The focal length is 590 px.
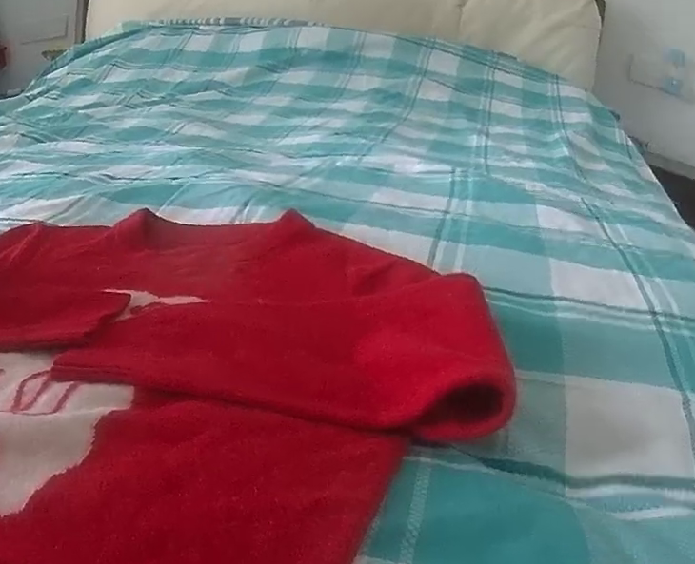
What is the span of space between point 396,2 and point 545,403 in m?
1.533

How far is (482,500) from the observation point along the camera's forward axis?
0.764ft

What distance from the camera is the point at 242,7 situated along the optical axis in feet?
5.324

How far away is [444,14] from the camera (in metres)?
1.550

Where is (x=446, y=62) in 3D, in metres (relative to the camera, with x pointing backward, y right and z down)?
(-1.467, 0.253, -0.591)

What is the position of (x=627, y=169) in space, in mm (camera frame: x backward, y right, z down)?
(-1082, 552, -252)

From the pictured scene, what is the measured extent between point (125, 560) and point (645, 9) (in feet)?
6.520

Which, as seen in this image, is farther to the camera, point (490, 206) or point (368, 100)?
point (368, 100)

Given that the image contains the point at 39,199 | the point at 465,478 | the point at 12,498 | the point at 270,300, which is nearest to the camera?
the point at 12,498

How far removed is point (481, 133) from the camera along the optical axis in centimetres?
114.8

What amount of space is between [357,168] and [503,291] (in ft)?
1.228

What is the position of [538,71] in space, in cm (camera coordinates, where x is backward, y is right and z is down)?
(-148.6, 50.5, -59.8)

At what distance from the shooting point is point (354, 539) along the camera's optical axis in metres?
0.200

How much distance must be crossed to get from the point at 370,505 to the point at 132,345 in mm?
170

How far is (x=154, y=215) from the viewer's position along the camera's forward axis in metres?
0.492

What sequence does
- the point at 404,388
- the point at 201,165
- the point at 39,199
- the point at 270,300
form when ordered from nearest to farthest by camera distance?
the point at 404,388 < the point at 270,300 < the point at 39,199 < the point at 201,165

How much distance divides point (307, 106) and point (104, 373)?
1059mm

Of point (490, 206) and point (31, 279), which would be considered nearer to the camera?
point (31, 279)

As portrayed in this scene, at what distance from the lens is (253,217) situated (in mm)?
508

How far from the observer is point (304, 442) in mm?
252

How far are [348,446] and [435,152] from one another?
29.72 inches

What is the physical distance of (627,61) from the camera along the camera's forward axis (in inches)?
64.72

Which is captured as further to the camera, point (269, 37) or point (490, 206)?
point (269, 37)
